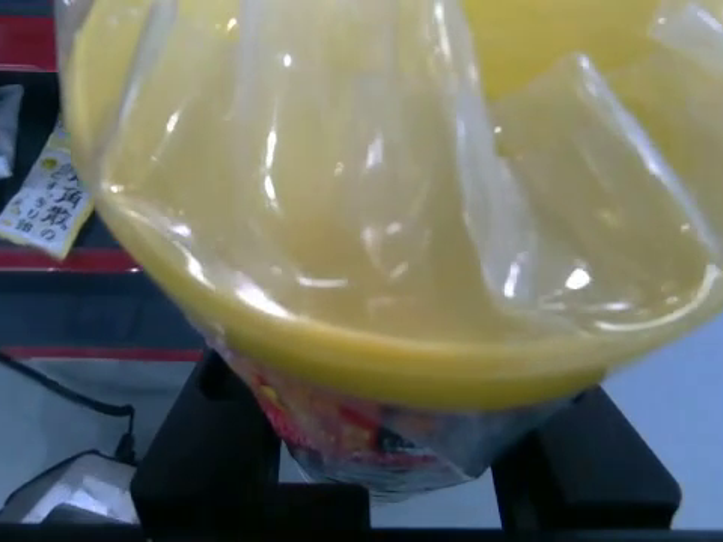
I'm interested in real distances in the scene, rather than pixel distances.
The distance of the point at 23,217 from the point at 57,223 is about 5 centimetres.
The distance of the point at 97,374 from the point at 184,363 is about 20 centimetres.
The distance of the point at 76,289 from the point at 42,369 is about 21 centimetres.
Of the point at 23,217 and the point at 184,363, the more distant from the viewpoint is the point at 184,363.
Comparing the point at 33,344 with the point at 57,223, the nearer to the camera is the point at 57,223.
